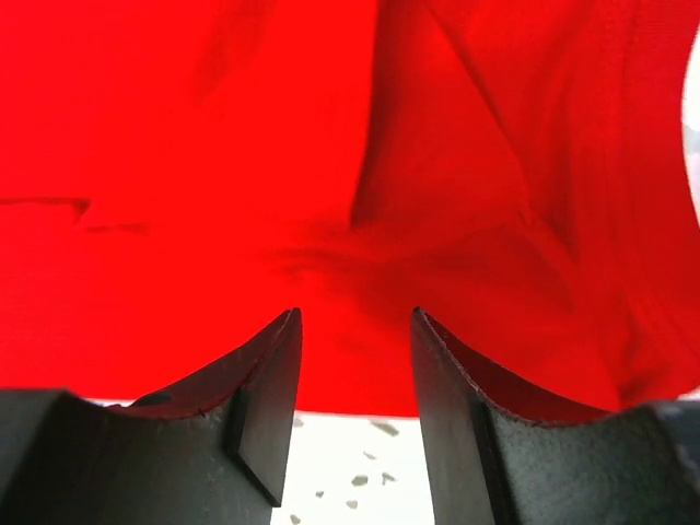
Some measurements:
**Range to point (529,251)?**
0.162 m

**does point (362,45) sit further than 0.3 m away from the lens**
no

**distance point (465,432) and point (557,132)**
0.112 m

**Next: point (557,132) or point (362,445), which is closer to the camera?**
point (557,132)

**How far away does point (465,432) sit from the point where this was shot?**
0.074 m

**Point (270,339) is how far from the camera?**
0.112 m

